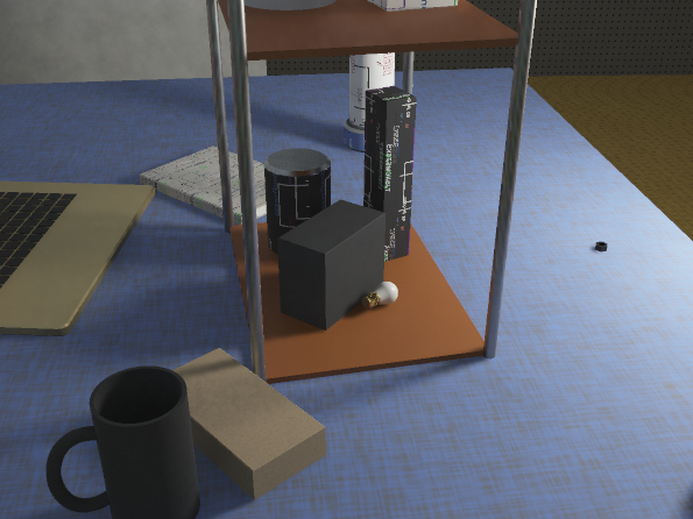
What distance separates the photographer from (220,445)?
62.7 cm

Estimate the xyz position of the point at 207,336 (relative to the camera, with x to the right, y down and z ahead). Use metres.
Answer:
(-0.137, 0.077, 0.803)

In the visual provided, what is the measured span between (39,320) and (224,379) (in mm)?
234

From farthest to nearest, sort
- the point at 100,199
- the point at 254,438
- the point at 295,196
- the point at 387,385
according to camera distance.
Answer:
the point at 100,199, the point at 295,196, the point at 387,385, the point at 254,438

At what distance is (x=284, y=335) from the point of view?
2.606ft

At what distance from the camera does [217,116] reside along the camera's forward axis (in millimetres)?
923

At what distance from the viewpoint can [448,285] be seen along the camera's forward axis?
87.7cm

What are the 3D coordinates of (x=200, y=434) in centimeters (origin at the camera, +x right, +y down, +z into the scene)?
(-11.7, 14.1, 64.9)

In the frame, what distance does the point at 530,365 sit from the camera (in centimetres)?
76.3

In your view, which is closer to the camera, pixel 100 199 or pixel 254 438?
pixel 254 438

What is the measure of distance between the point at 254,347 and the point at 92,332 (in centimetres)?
20.0

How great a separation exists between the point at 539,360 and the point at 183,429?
0.367m

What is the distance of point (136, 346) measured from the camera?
0.789 m

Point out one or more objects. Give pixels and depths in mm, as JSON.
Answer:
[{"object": "bulb", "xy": [381, 294], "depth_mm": 827}, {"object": "mug", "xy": [138, 454], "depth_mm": 540}, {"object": "box", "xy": [248, 424], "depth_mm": 645}]

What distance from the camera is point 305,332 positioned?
80.0cm

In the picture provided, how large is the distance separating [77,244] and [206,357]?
0.308 meters

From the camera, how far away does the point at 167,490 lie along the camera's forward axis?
1.851ft
